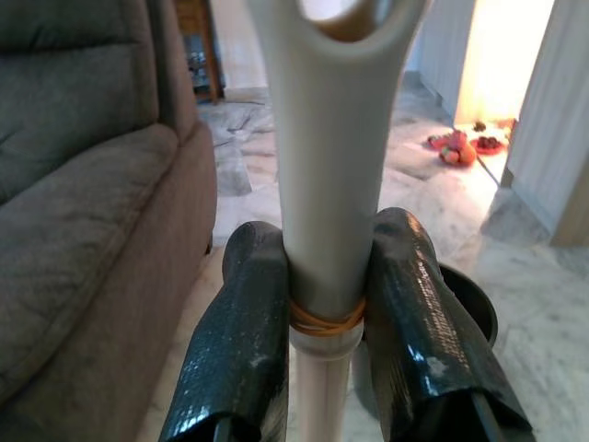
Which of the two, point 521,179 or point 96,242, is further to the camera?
point 521,179

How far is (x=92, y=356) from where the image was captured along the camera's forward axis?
1.645ft

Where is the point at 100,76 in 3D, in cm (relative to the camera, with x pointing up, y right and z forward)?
(31.3, -43.0, 81.9)

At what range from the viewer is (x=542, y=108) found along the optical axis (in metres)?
1.212

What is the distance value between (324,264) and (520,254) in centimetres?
129.8

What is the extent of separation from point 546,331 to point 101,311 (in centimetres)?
99.4

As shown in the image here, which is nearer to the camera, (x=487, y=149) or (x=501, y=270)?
(x=501, y=270)

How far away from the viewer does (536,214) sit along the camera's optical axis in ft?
4.271

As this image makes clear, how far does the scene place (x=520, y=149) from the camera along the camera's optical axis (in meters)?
1.358

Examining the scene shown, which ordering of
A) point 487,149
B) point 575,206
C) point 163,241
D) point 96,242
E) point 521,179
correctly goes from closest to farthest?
point 96,242
point 163,241
point 575,206
point 521,179
point 487,149

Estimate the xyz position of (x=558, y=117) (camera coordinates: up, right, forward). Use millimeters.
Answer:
(311, 793, 1134)

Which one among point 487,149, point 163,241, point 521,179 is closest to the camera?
point 163,241

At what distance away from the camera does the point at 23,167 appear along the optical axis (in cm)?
85.4

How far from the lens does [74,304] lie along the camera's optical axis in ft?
1.515

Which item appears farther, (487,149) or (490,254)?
(487,149)

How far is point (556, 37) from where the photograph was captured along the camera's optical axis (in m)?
1.133

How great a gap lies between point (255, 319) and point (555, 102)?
54.94 inches

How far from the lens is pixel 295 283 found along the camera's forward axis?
8.5cm

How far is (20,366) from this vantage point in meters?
0.385

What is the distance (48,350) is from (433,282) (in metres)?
0.479

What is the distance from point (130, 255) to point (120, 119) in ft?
1.258

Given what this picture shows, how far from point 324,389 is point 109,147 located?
827 mm

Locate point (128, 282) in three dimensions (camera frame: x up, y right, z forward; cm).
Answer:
(-10.0, -27.0, 60.0)
